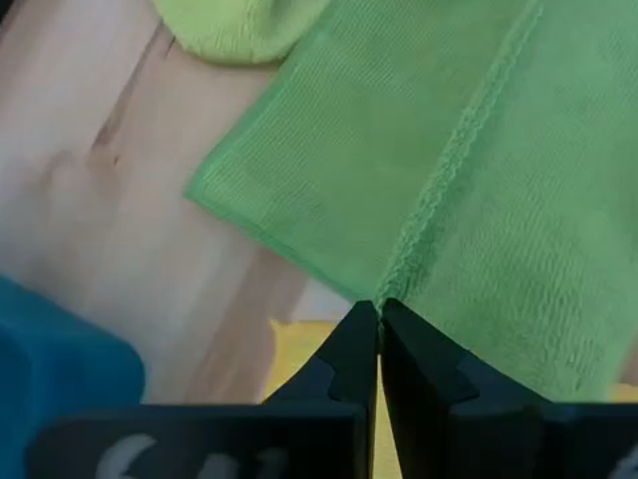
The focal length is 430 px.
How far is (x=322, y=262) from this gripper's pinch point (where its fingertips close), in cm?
7.4

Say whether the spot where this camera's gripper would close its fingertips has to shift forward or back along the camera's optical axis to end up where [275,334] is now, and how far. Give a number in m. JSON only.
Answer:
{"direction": "forward", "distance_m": 0.070}

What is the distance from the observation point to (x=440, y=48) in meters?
0.191

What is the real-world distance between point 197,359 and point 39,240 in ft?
0.339

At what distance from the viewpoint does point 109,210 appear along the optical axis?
8.25 inches

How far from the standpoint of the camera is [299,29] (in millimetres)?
207

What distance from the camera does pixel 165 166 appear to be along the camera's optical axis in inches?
8.24

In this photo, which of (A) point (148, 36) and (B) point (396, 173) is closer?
(B) point (396, 173)

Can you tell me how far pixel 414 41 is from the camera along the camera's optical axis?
19.5 centimetres

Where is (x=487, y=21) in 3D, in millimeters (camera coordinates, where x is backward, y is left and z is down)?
(-188, -75, -97)

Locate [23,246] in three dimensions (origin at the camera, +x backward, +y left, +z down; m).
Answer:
(-0.214, 0.145, 0.004)

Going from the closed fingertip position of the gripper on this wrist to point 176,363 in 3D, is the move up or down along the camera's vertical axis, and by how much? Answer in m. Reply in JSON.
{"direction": "down", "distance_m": 0.033}

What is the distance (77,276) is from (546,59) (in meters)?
0.231

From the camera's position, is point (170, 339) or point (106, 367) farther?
point (170, 339)

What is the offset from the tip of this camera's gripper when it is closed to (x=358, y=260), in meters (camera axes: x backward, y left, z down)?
(-0.069, -0.002, -0.012)

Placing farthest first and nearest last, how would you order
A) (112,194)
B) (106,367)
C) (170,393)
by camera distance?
1. (112,194)
2. (170,393)
3. (106,367)

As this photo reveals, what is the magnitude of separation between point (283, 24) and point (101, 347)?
166 millimetres

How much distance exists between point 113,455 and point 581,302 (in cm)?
16.6

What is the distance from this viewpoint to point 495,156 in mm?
174

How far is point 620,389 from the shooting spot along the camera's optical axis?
0.487 ft

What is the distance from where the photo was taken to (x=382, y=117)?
0.625 ft

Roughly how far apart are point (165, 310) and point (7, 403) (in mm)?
84

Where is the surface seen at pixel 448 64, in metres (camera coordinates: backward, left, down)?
(-0.188, -0.057, -0.077)

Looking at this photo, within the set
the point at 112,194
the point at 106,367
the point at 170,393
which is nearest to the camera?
the point at 106,367

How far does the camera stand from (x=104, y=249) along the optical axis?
20.5 centimetres

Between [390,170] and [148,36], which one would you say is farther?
[148,36]

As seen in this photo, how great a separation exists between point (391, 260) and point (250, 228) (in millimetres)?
64
